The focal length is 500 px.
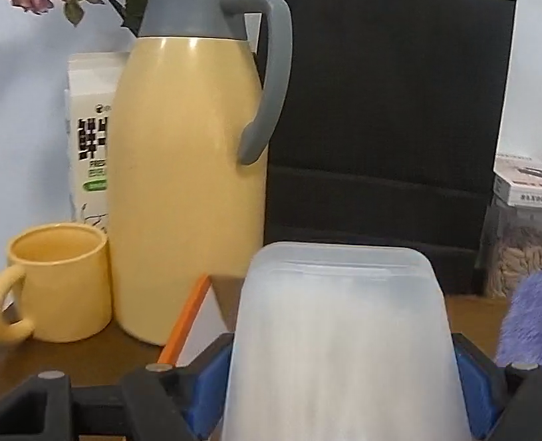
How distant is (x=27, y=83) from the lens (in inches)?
25.20

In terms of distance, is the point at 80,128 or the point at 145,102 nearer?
the point at 145,102

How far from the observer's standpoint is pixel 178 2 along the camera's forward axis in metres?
0.349

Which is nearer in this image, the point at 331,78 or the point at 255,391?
the point at 255,391

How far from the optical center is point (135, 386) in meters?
0.093

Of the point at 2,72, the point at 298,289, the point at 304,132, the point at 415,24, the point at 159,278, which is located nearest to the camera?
the point at 298,289

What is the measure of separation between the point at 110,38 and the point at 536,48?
21.38 inches

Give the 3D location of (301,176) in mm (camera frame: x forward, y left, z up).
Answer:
(503, -31, 44)

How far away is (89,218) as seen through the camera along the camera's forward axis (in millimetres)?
476

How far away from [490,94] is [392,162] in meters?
0.120

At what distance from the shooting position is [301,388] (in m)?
0.105

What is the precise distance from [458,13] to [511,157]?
0.651 feet

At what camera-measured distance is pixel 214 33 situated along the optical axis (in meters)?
0.355

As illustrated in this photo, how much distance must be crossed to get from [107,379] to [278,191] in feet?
0.836

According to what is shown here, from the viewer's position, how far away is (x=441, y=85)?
45.2cm

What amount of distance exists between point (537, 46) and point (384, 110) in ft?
0.784

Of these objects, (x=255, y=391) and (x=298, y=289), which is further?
(x=298, y=289)

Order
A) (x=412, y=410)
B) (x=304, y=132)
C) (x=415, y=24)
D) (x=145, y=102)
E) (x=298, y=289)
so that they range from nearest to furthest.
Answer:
1. (x=412, y=410)
2. (x=298, y=289)
3. (x=145, y=102)
4. (x=415, y=24)
5. (x=304, y=132)

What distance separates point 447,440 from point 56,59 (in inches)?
26.91

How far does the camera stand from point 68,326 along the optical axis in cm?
39.6

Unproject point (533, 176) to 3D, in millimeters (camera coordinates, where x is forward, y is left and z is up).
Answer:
(454, -265, 45)

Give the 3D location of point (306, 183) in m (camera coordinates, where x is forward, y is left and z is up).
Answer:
(0.504, -0.036, 0.038)

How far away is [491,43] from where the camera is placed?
1.386 ft
